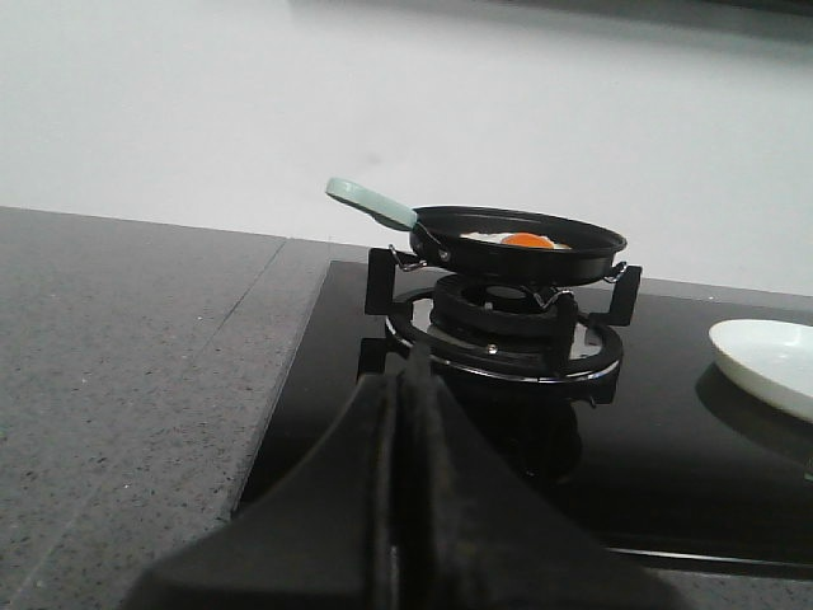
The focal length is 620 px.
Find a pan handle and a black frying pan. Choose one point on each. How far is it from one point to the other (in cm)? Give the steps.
Pan handle: pixel (388, 212), depth ≈ 38.1 cm
Black frying pan: pixel (526, 267), depth ≈ 39.2 cm
Difference across the image ≈ 9.3 cm
Depth difference = 39.2 - 38.1 = 1.1 cm
Total distance = √(difference across the image² + depth difference²) = √(9.3² + 1.1²) = 9.4 cm
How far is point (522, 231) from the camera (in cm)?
53.2
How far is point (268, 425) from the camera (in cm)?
32.3
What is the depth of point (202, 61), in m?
0.676
